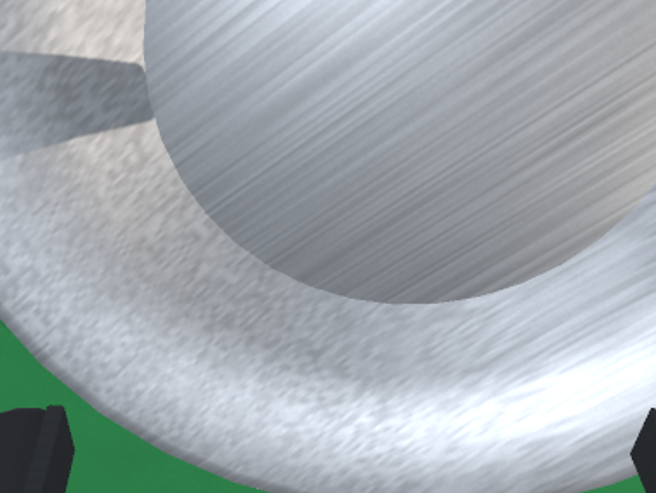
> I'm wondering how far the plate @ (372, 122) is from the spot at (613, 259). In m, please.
~0.055 m
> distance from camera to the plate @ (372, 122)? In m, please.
0.148 m from the camera.
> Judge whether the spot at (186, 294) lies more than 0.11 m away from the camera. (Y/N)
Y
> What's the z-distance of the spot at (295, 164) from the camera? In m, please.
Depth: 0.152 m.
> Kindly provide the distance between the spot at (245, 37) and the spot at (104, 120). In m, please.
I'd say 0.030 m.
